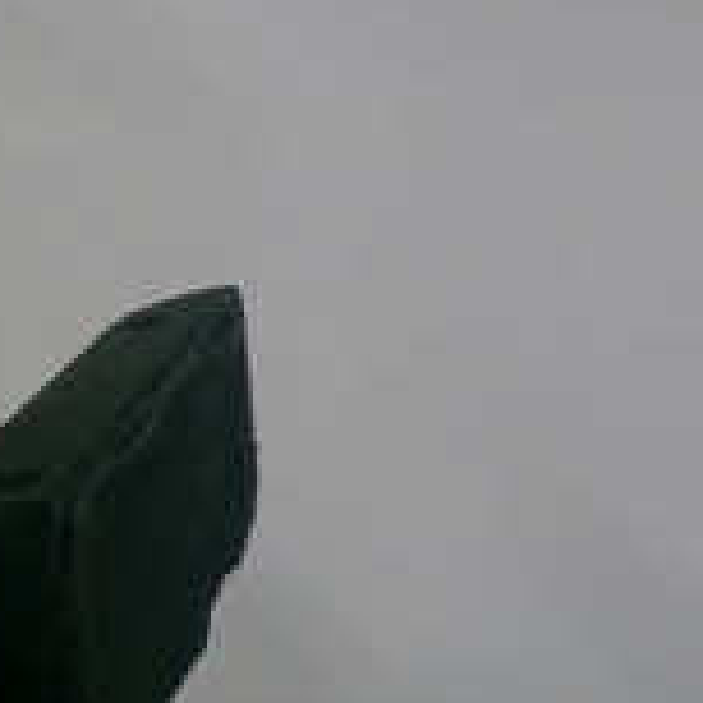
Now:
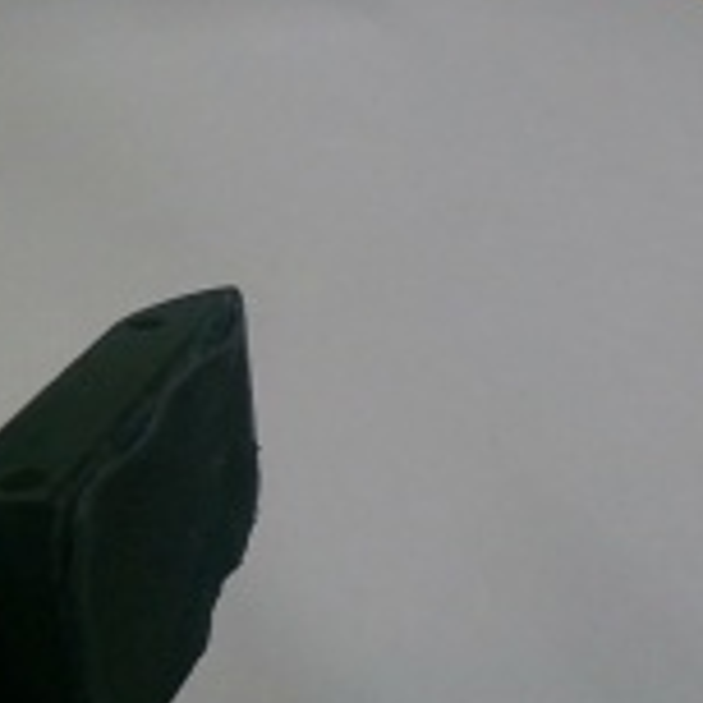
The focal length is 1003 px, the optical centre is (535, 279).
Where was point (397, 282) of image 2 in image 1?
[311, 223]
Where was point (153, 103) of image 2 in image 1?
[46, 42]
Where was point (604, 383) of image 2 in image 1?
[533, 322]
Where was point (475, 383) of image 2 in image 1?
[394, 326]
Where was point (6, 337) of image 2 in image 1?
out of view
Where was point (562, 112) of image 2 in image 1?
[491, 45]
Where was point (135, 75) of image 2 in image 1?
[26, 14]
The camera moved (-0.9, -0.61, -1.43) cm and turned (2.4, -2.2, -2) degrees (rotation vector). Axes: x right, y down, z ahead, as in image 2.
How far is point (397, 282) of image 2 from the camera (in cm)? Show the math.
In image 1: (311, 223)
Lens distortion: small
Without the rotation = (311, 223) rotated by (-2.4, 2.2, 2) degrees = (353, 258)
Shift in x = 353 - 397 = -44 px
Pixels from centre = 353 - 535 = -182 px
Depth = (focal length · move right - pixels from centre · move ahead) / shift = (1003 · (-0.9) - (-182) · (-1.43)) / (-44) = (-902.7 - 260.26) / (-44) = -1162.96 / (-44) = 26.4 cm
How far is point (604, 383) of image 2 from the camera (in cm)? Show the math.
In image 1: (533, 322)
Lens distortion: small
Without the rotation = (533, 322) rotated by (-2.4, 2.2, 2) degrees = (569, 365)
Shift in x = 569 - 604 = -35 px
Pixels from centre = 569 - 535 = 34 px
Depth = (focal length · move right - pixels from centre · move ahead) / shift = (1003 · (-0.9) - 34 · (-1.43)) / (-35) = (-902.7 - (-48.62)) / (-35) = -854.08 / (-35) = 24.4 cm
